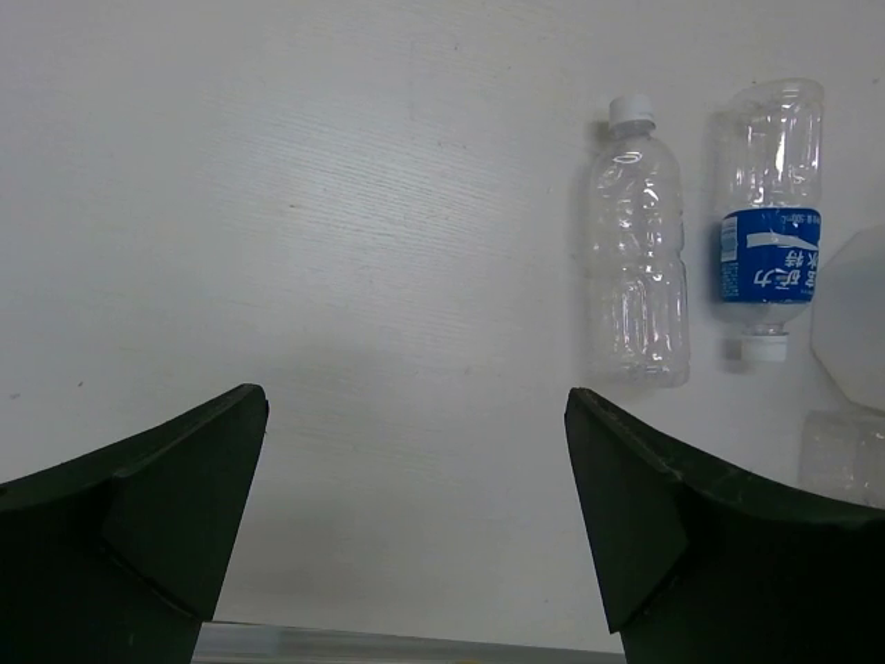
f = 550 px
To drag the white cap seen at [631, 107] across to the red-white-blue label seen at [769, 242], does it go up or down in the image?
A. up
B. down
B.
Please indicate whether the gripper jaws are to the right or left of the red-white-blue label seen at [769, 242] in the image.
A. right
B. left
B.
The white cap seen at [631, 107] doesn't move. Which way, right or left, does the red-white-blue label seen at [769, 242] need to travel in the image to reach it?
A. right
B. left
B.
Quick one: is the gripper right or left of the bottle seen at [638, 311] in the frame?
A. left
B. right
A.
